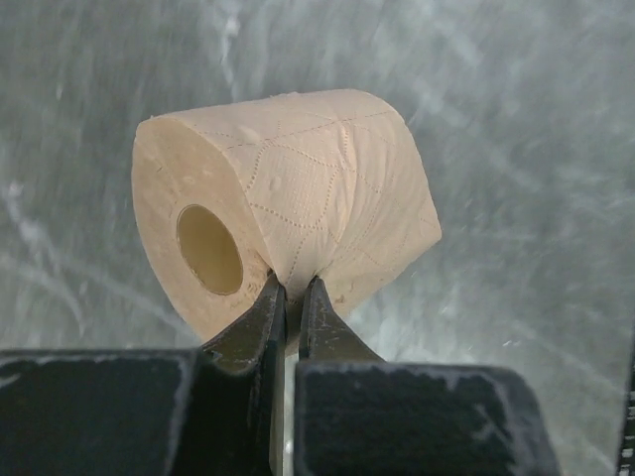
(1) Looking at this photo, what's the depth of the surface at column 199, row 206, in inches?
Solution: It's roughly 6.3 in from the lens.
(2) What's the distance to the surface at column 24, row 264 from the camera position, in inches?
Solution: 10.7 in from the camera.
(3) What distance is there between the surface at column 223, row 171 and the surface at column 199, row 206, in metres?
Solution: It comes to 0.036 m.
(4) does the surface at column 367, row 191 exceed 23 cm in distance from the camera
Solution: no
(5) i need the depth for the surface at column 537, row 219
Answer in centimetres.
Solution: Depth: 27.2 cm.
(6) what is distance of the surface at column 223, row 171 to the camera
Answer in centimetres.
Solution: Roughly 12.9 cm from the viewpoint.
